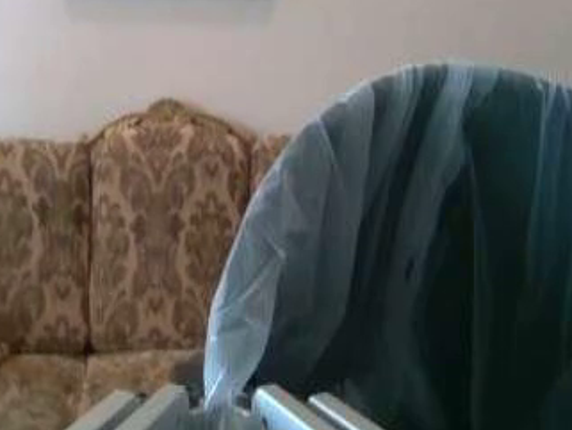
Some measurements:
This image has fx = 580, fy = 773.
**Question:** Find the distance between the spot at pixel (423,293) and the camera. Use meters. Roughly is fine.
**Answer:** Approx. 0.26 m

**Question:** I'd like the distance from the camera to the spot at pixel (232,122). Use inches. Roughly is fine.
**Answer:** Approx. 86 in

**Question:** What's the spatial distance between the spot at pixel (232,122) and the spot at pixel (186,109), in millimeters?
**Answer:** Approx. 196 mm

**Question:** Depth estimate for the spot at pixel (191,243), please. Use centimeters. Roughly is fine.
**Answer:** Approx. 187 cm

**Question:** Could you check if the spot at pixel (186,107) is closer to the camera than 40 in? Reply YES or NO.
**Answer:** NO

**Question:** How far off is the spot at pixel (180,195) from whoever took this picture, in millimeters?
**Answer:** Approx. 1868 mm

